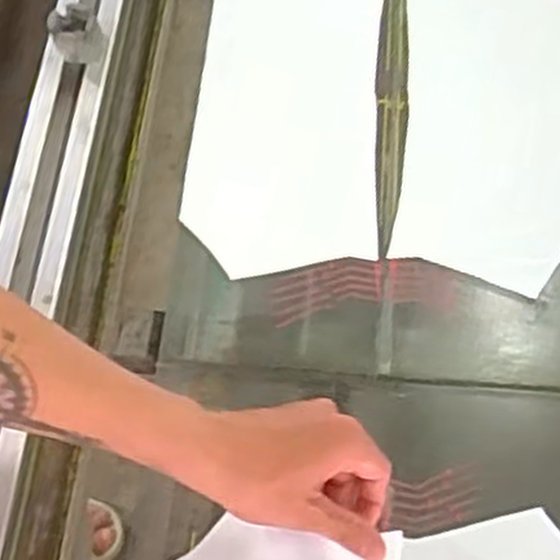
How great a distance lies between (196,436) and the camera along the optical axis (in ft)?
1.702

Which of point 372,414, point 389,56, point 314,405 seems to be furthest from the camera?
point 389,56

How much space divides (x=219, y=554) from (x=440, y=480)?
0.493 ft

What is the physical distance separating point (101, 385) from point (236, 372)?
6.25 inches

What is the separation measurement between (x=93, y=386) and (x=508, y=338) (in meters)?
0.300

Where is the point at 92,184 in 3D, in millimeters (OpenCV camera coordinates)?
(-139, -71, 702)

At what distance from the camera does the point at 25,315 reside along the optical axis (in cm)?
47.9

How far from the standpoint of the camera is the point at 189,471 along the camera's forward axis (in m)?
0.520

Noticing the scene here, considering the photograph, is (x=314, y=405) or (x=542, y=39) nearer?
(x=314, y=405)

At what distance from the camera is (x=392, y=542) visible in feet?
1.873

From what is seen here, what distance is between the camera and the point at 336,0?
0.817m

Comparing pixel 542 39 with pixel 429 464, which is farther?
pixel 542 39

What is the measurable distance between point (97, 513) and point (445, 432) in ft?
2.698

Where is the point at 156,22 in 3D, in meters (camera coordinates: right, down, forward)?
(-0.103, -0.216, 0.785)

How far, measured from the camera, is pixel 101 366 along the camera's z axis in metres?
0.505

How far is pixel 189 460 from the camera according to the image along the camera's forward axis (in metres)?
0.518

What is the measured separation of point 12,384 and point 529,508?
0.332 meters

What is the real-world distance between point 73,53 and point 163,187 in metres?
0.866

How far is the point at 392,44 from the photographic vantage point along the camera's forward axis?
0.757 meters

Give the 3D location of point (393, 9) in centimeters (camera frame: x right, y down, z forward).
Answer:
(9.7, -23.0, 77.6)

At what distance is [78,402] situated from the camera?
0.489 meters

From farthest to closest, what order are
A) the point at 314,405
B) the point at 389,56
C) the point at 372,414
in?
the point at 389,56 > the point at 372,414 > the point at 314,405
